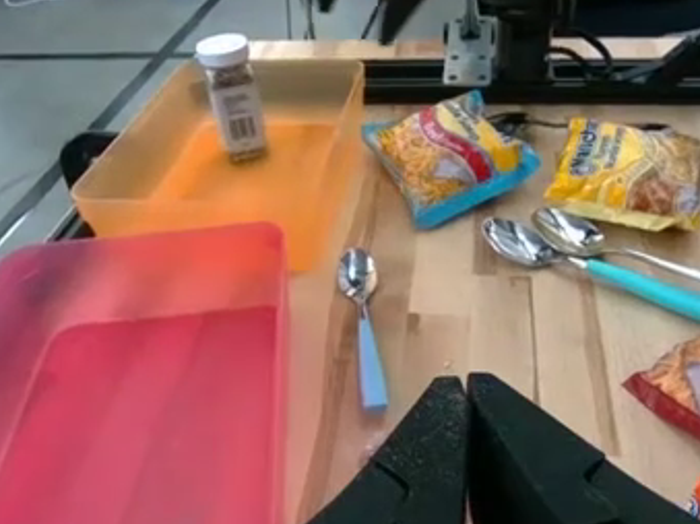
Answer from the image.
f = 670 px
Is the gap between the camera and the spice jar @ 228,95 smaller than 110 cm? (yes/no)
yes

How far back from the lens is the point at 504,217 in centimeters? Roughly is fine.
about 55 cm

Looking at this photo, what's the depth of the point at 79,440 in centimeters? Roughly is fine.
about 41 cm

